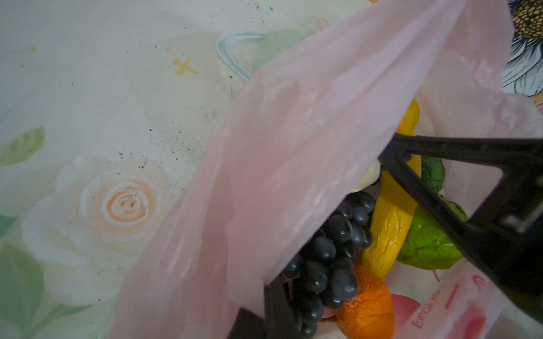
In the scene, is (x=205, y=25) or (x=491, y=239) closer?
(x=491, y=239)

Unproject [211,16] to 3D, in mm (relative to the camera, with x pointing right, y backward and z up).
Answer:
(-63, -227, 163)

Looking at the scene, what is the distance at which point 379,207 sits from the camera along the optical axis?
17.1cm

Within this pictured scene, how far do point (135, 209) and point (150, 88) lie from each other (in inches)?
4.10

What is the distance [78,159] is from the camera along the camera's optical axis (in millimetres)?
147

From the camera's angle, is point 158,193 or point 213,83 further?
point 213,83

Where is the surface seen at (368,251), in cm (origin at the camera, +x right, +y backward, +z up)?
(9.4, -17.3, -7.5)

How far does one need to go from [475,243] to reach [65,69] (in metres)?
0.299

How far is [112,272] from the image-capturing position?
136 mm

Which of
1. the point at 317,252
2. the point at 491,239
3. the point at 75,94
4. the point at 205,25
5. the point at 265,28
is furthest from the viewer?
the point at 265,28

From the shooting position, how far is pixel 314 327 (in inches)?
5.14

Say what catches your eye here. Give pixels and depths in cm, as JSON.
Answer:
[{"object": "green fruit", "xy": [426, 243], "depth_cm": 16.9}]

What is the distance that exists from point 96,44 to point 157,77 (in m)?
0.057

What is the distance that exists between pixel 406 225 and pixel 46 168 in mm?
288

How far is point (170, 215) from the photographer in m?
0.156

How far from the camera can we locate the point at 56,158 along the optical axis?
142mm

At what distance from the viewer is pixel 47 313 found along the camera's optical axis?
0.394 feet

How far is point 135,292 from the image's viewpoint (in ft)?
0.444
